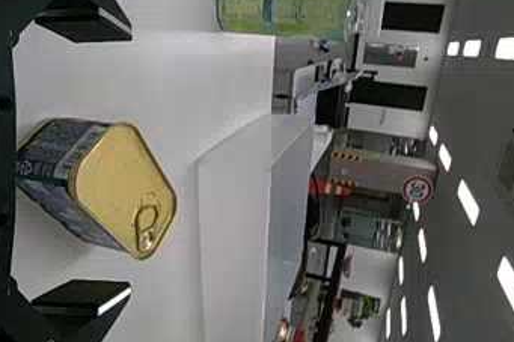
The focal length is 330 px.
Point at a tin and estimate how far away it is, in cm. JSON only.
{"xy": [91, 175], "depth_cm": 17.2}
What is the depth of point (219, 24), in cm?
37.8
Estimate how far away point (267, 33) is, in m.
0.373
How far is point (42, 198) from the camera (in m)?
0.183
